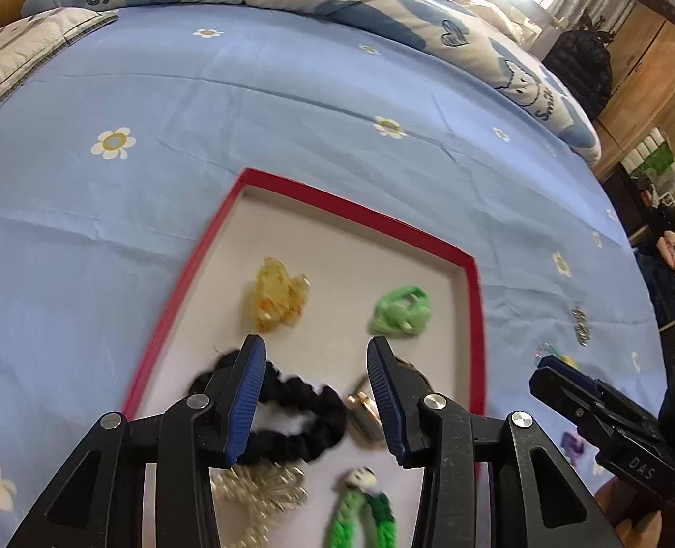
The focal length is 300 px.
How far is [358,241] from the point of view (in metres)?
0.25

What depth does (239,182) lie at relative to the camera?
0.694 ft

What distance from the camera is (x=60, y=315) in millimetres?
133

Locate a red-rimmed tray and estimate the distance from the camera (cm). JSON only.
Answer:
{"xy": [212, 238], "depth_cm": 19.0}

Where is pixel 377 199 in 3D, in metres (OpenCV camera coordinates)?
(0.039, -0.071, 0.281)

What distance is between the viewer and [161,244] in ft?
0.61

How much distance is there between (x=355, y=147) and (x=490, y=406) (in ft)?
0.94

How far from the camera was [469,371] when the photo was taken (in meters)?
0.21

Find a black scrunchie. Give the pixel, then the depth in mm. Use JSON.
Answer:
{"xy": [291, 418], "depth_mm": 163}

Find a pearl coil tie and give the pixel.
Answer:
[251,523]

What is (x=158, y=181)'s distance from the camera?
20.7 centimetres

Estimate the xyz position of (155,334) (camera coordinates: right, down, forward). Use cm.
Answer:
(-9.2, 3.2, 13.3)

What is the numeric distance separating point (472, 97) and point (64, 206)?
0.75m

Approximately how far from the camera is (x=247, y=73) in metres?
0.32

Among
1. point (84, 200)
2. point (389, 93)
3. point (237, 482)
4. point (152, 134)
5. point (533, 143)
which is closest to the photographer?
point (237, 482)

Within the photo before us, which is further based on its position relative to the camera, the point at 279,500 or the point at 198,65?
the point at 198,65

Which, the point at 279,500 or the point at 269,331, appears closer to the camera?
the point at 279,500

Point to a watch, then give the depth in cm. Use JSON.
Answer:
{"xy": [364, 418], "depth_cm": 16.6}

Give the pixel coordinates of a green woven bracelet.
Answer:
(361, 534)

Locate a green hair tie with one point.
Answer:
(401,310)

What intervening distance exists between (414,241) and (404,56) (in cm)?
55.4

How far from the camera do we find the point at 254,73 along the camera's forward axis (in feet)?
1.05

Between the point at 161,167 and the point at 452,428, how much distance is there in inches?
10.41
